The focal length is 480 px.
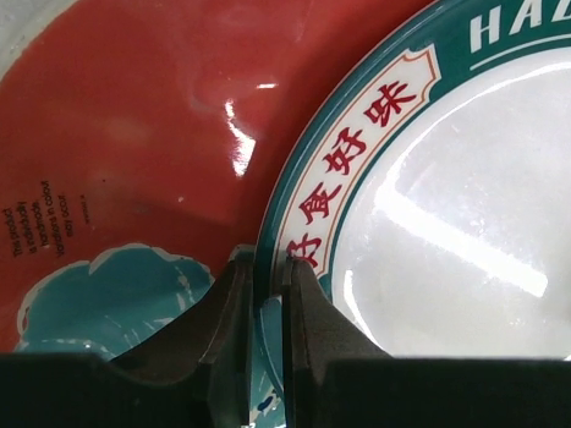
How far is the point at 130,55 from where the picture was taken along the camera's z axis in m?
0.100

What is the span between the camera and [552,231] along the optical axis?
17.5cm

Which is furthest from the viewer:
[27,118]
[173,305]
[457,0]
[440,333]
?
[440,333]

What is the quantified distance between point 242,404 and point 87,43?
0.085 metres

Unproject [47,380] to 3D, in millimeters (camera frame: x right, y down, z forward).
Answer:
(-16, 11, 33)

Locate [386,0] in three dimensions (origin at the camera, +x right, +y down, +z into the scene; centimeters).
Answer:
(2.6, -5.4, 12.0)

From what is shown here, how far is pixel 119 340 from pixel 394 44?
114mm

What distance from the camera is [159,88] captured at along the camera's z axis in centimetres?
10.9

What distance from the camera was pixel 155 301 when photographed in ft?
0.475

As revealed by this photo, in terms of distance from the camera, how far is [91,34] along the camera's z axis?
0.093 meters

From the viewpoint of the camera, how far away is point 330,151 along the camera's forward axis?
0.446ft

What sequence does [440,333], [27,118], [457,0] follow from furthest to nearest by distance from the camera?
[440,333]
[457,0]
[27,118]

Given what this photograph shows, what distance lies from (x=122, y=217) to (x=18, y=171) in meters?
0.029

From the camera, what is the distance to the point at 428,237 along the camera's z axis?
168 mm

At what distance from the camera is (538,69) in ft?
0.468

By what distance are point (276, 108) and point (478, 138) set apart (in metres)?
0.069

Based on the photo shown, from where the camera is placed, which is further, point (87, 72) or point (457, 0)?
point (457, 0)

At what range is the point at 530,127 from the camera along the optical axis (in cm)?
15.4

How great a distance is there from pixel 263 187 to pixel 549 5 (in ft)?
0.304

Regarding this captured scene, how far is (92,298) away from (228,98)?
6.6 centimetres

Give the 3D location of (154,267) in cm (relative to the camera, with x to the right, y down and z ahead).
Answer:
(-3.8, 1.5, 13.9)

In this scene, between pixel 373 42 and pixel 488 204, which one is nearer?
pixel 373 42

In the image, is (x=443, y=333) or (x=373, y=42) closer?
(x=373, y=42)
